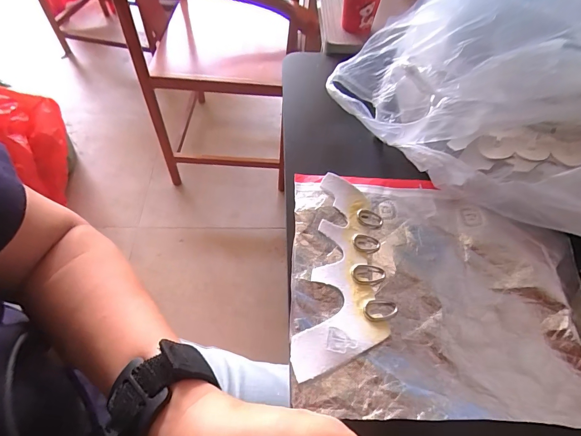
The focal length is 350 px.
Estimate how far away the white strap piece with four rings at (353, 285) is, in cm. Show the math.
Opposite edges: (340, 176), (301, 382)
Actual span ≈ 20.7 cm
Apparent span = √((340 − 301)² + (382 − 176)²) = 210 px
Depth = focal length × actual span / apparent span = 350 × 20.7 / 210 = 34.5 cm
